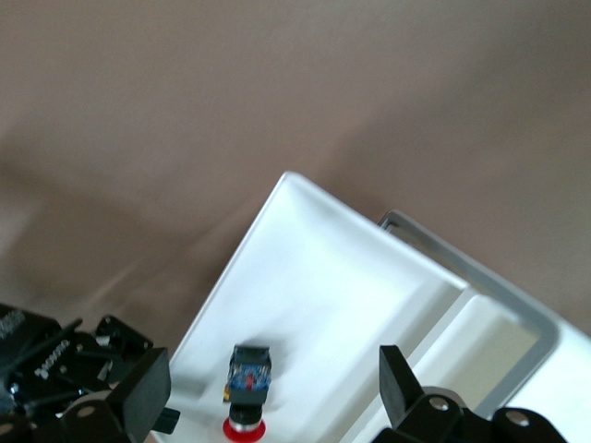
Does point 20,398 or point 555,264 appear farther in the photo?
point 555,264

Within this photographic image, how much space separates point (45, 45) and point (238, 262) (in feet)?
1.060

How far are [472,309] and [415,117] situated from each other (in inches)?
9.73

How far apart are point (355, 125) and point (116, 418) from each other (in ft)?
1.265

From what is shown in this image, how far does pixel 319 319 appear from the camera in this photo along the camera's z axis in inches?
12.87

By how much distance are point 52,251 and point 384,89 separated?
45.3cm

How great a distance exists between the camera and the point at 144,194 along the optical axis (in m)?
0.432

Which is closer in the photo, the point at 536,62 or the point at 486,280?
the point at 486,280

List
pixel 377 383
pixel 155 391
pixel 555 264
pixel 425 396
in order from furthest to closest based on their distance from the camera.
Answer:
pixel 555 264 > pixel 377 383 > pixel 155 391 > pixel 425 396

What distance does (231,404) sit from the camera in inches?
12.21

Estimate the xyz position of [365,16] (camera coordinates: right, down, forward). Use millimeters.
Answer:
(75, -230, 394)

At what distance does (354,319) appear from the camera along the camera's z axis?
1.079 ft

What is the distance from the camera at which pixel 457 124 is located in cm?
43.4

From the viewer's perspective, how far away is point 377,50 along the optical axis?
15.92 inches

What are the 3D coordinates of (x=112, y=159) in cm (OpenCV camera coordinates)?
(-21.8, -7.5, 41.8)

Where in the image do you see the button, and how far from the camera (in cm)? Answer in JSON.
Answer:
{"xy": [247, 378], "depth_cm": 30.1}

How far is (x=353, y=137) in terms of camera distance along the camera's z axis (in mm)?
431

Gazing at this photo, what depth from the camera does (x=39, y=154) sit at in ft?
1.347
